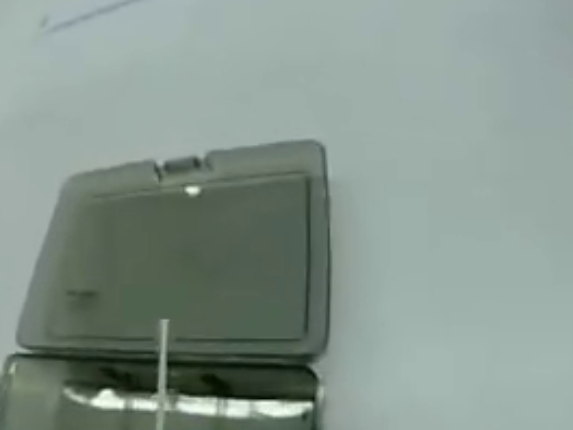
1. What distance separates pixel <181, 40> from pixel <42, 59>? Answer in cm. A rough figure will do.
17 centimeters
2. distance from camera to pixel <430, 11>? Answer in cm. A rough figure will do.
33 centimeters
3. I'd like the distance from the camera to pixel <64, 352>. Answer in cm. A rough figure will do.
20 centimeters
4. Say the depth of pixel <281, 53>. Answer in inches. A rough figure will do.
13 inches
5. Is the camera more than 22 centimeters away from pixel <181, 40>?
Yes
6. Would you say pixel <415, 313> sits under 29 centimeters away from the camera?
Yes
